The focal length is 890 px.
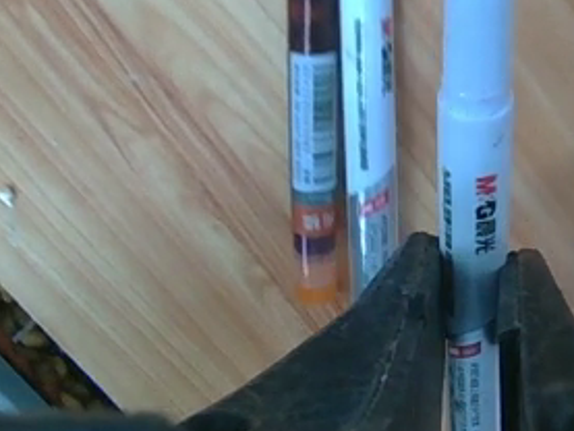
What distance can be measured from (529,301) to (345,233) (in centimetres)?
9.0

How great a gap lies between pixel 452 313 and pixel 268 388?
50 mm

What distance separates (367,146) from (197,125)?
40 mm

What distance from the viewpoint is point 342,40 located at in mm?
173

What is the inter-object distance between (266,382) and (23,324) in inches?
7.14

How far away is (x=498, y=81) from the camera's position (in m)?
0.11

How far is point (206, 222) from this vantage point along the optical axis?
211 millimetres

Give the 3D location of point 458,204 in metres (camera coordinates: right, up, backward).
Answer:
(0.024, 0.001, -0.120)

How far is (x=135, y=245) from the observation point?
219mm

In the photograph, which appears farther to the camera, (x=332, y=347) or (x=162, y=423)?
(x=332, y=347)

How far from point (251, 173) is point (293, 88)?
0.091 feet

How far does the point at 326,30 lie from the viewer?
173 mm

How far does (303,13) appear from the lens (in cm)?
17.2

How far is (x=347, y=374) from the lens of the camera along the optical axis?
3.57 inches

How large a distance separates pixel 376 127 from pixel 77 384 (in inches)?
4.96

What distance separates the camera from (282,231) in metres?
0.21

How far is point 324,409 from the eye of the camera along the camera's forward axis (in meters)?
0.08

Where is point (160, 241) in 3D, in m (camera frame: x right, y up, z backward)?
(-0.027, -0.006, -0.217)

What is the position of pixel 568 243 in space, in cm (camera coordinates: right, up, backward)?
(6.1, -0.6, -18.7)
